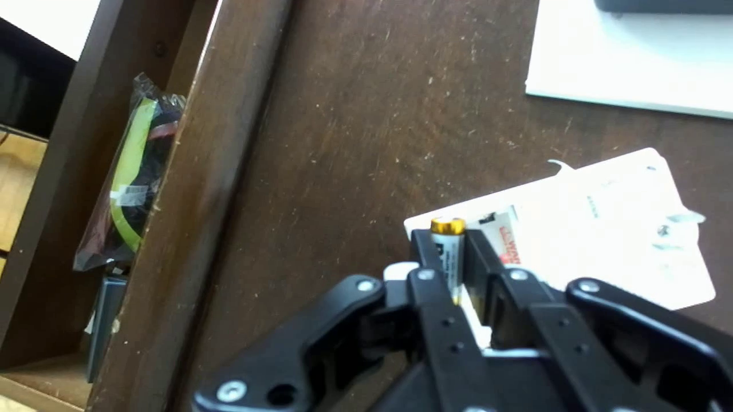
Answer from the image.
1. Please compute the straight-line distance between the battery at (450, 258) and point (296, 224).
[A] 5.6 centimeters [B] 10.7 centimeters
[B] 10.7 centimeters
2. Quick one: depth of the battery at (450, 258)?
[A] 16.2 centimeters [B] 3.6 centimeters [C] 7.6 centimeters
[A] 16.2 centimeters
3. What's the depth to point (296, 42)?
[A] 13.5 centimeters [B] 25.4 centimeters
[B] 25.4 centimeters
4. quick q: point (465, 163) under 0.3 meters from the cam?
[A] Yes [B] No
[A] Yes
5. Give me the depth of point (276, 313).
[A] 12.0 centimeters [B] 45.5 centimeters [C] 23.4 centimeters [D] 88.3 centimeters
[C] 23.4 centimeters
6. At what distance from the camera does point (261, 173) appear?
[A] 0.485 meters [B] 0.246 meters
[B] 0.246 meters
